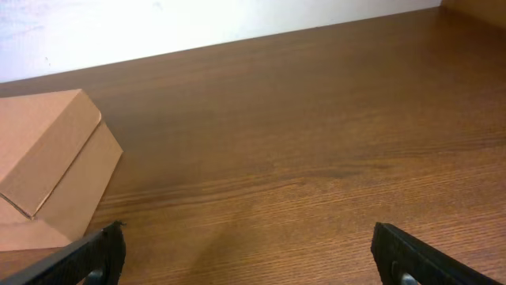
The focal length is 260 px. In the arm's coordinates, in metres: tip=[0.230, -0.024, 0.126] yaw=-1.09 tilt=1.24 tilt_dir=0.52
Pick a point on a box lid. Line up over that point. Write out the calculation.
Box lid: pixel (50, 121)
Going straight down, the gripper lands: below the image
Offset right in the image ≈ -0.194 m
Offset up in the image ≈ 0.138 m
Image right, in the arm's axes = (cos(yaw), sin(yaw)) = (cos(-1.09), sin(-1.09)) = (0.462, -0.887)
Image up, in the arm's axes = (-sin(yaw), cos(yaw)) = (0.887, 0.462)
Move = offset right × image right + offset up × image up = -0.194 × (0.462, -0.887) + 0.138 × (0.887, 0.462) = (0.033, 0.236) m
New position = tip + move = (0.230, -0.024) + (0.033, 0.236) = (0.263, 0.212) m
Distance to move = √(0.033² + 0.236²) = 0.238 m
Already lined up (within 0.02 m)? 0.238 ≥ 0.02, so no
